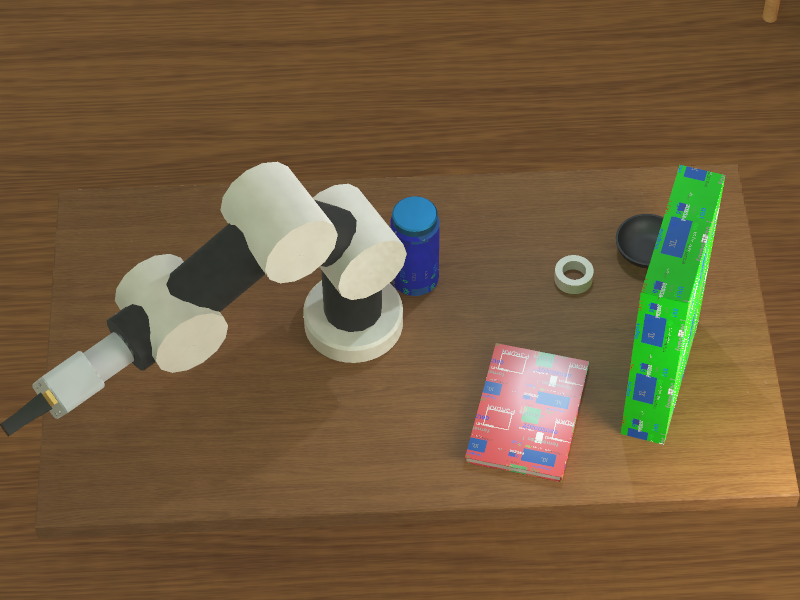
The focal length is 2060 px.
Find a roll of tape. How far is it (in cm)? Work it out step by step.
Location: (575, 265)
Edge pixels: (555, 272), (592, 276)
Size in the image = sqrt((592 - 555)**2 + (276 - 272)**2) = 37 px
Real size ~ 4.9 cm
Distance = focal length * real size / size in the image = 2060 * 4.9 / 37 = 272.8 cm
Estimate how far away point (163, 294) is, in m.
2.497
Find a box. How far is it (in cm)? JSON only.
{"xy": [671, 303], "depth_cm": 238.1}
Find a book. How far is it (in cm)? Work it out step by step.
Location: (527, 412)
Edge pixels: (480, 401), (574, 423)
Size in the image = sqrt((574 - 480)**2 + (423 - 401)**2) = 97 px
Real size ~ 12.4 cm
Distance = focal length * real size / size in the image = 2060 * 12.4 / 97 = 263.3 cm
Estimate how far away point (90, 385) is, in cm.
244.5
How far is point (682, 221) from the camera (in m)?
2.444
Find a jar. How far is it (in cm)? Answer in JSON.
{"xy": [417, 244], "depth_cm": 266.3}
